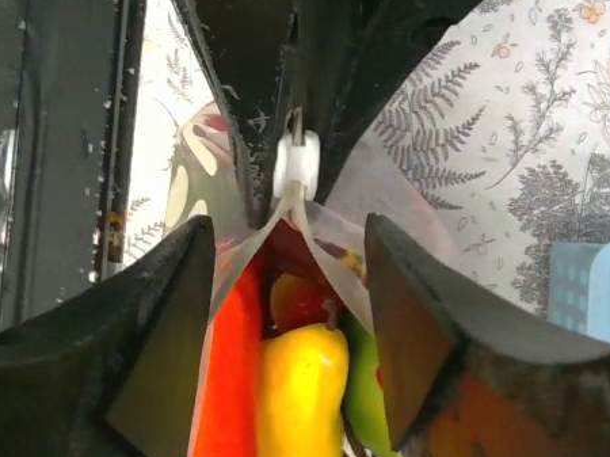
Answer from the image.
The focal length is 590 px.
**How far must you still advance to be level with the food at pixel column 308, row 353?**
0.9 cm

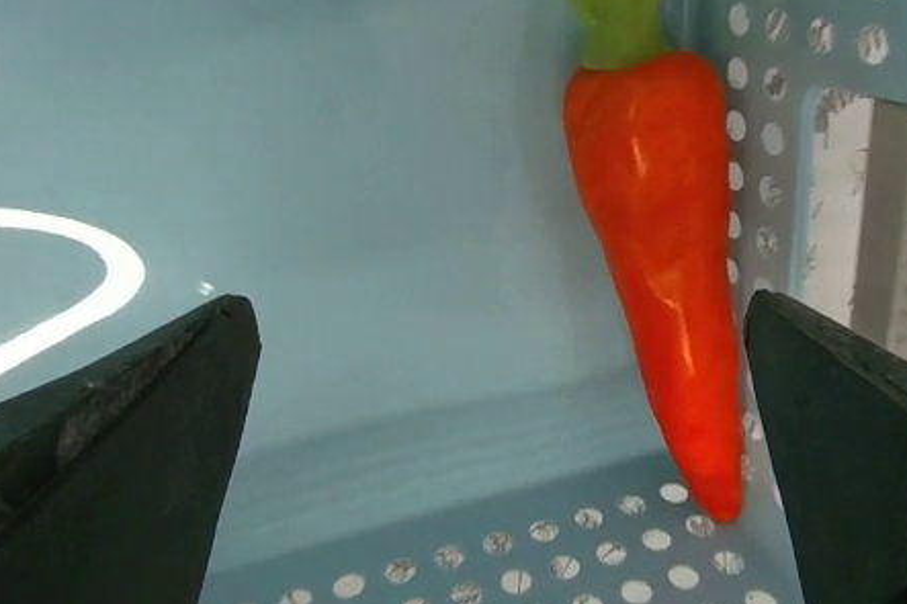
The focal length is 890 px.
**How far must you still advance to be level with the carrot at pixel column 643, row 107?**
7.6 cm

